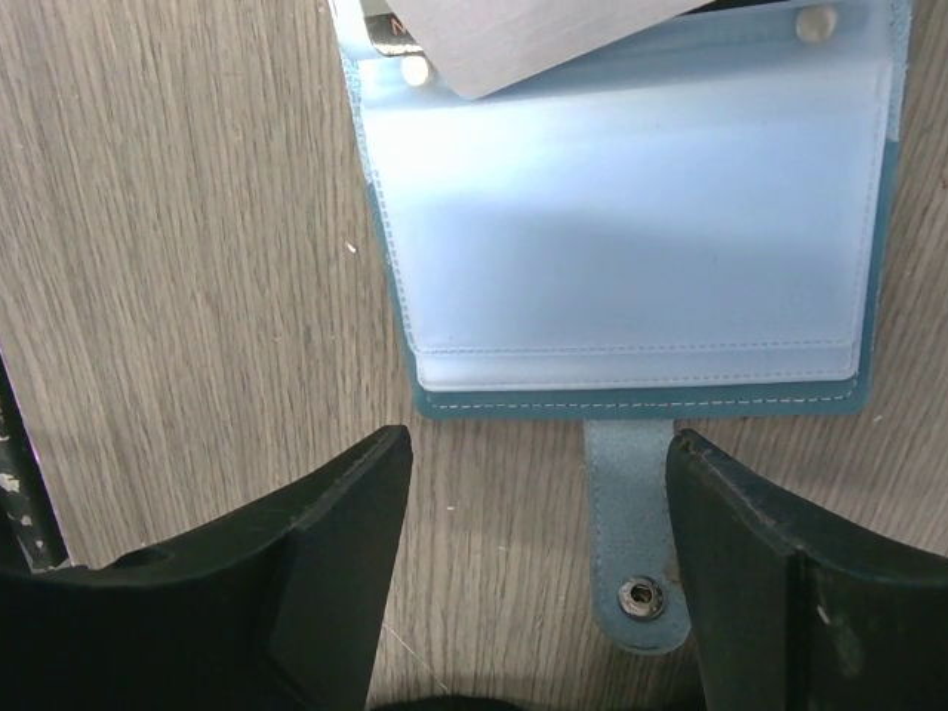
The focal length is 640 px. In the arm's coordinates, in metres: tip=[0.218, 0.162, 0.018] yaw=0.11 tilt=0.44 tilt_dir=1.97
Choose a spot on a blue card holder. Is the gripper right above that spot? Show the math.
Blue card holder: at (630, 211)
Spot straight below the gripper: (540, 414)
Gap right in the image: about 0.019 m
Gap up in the image: about 0.055 m
Image right, in the arm's axes = (cos(yaw), sin(yaw)) = (cos(0.11), sin(0.11)) = (0.994, 0.110)
Image up, in the arm's axes = (-sin(yaw), cos(yaw)) = (-0.110, 0.994)
Move = gap right * image right + gap up * image up = 0.019 * (0.994, 0.110) + 0.055 * (-0.110, 0.994) = (0.013, 0.057) m
Target = tip + move = (0.218, 0.162) + (0.013, 0.057) = (0.231, 0.219) m
Length of the move = sqrt(0.013^2 + 0.057^2) = 0.058 m
Lined up (within 0.02 m)? 0.058 >= 0.02, so no
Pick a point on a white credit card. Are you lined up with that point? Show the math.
White credit card: at (491, 40)
Spot straight below the gripper: (540, 414)
Gap right in the image: about -0.006 m
Gap up in the image: about 0.084 m
Image right, in the arm's axes = (cos(yaw), sin(yaw)) = (cos(0.11), sin(0.11)) = (0.994, 0.110)
Image up, in the arm's axes = (-sin(yaw), cos(yaw)) = (-0.110, 0.994)
Move = gap right * image right + gap up * image up = -0.006 * (0.994, 0.110) + 0.084 * (-0.110, 0.994) = (-0.015, 0.083) m
Target = tip + move = (0.218, 0.162) + (-0.015, 0.083) = (0.203, 0.245) m
Length of the move = sqrt((-0.015)^2 + 0.083^2) = 0.084 m
Lined up (within 0.02 m)? 0.084 >= 0.02, so no
